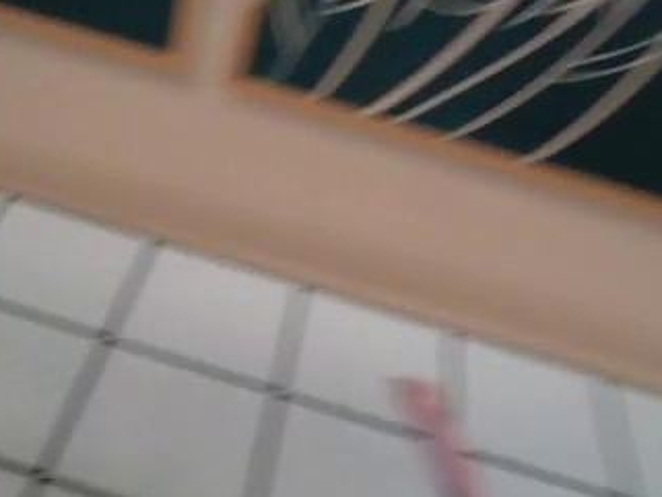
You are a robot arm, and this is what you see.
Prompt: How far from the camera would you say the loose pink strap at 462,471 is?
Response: About 445 millimetres

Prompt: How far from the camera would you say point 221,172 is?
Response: About 516 millimetres

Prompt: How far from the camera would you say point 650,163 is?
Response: About 498 millimetres

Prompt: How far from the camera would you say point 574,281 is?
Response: About 539 millimetres

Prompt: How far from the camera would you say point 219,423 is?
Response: About 417 millimetres

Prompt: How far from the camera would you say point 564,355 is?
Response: About 557 millimetres

